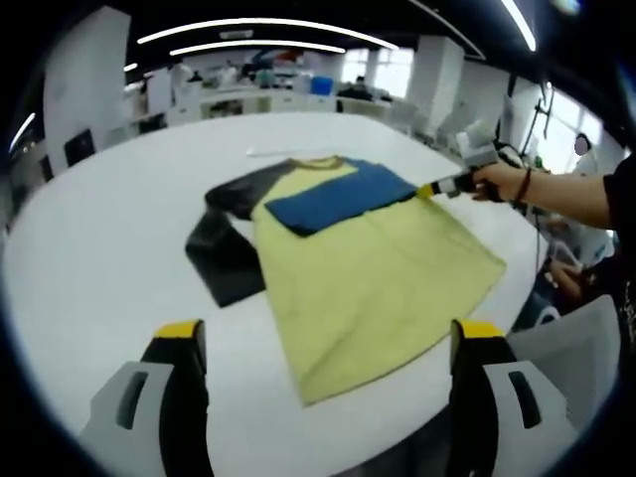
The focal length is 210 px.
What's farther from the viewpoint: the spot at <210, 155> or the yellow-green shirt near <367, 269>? the spot at <210, 155>
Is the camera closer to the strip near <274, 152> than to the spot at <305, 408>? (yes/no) no
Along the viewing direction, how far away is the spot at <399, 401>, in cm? 13.1 centimeters
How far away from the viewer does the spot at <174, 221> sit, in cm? 26.4 centimeters
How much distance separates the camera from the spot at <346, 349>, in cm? 17.0 centimeters
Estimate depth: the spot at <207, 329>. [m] 0.162 meters
